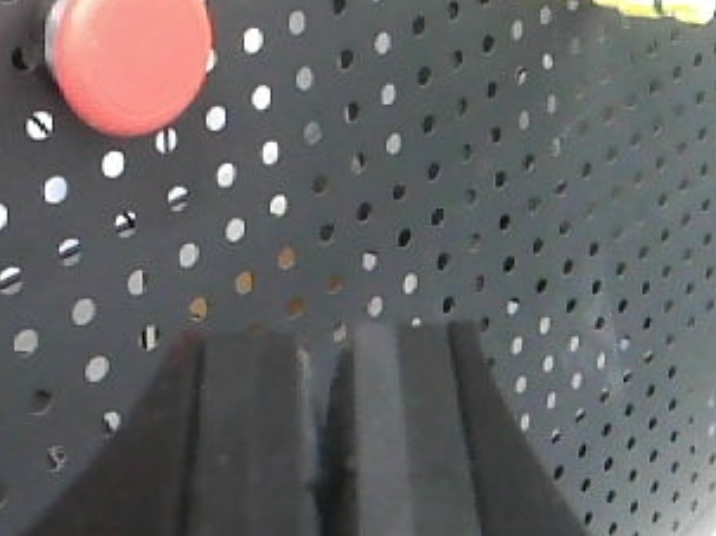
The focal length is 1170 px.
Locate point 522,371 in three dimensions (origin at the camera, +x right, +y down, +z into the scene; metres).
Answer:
(0.058, 0.036, 0.422)

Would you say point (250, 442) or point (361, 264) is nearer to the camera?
point (250, 442)

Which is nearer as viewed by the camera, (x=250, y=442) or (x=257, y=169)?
(x=250, y=442)

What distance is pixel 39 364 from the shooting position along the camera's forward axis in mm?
278

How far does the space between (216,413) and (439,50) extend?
27.2 centimetres

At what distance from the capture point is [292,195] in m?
0.324

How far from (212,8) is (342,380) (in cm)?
20.2

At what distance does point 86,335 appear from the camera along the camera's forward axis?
286mm

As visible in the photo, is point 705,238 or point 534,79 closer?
point 534,79

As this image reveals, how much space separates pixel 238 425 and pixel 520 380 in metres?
0.337

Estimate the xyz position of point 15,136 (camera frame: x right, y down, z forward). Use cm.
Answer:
(-7.7, -2.9, 25.8)

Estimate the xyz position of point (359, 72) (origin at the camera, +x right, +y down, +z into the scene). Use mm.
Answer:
(0, -56, 331)

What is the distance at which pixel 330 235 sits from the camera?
34.0 cm

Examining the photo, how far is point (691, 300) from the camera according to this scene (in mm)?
504

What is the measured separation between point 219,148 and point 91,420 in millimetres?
75

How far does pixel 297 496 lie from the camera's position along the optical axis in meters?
0.087

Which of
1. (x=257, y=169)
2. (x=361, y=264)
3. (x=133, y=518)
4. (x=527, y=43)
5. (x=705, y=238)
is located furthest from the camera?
(x=705, y=238)

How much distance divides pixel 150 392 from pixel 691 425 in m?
0.458

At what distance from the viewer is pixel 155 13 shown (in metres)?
0.248

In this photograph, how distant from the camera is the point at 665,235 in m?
0.479

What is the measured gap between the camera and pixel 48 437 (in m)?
0.285

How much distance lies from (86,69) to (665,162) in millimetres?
285

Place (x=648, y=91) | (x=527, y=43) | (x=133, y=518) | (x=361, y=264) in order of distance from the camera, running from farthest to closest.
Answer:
(x=648, y=91) → (x=527, y=43) → (x=361, y=264) → (x=133, y=518)
